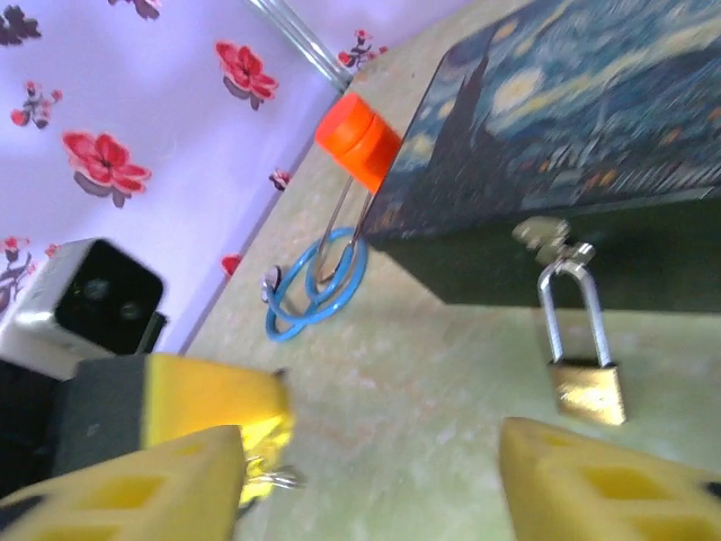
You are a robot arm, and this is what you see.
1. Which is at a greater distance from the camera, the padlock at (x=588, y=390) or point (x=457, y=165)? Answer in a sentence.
Looking at the padlock at (x=588, y=390) and point (x=457, y=165), the one further back is point (x=457, y=165).
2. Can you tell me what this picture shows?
A box with a swirling night-sky painting on its lid and a padlock on its front sits on a pale greenish surface, with a blue-tubed stethoscope, an orange-capped item and yellow gripper parts nearby, against a flowered wall.
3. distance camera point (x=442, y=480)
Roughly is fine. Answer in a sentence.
The distance between the lens and point (x=442, y=480) is 24 cm.
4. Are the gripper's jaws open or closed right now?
Open
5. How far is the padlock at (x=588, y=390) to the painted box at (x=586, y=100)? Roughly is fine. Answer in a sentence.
Measured point to point, the padlock at (x=588, y=390) and the painted box at (x=586, y=100) are 13 cm apart.
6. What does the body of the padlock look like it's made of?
Brass-coloured metal
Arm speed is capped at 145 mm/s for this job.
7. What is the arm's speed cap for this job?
145 mm/s
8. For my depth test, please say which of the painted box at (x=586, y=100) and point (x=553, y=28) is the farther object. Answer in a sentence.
Of the painted box at (x=586, y=100) and point (x=553, y=28), the one farther from the camera is point (x=553, y=28).
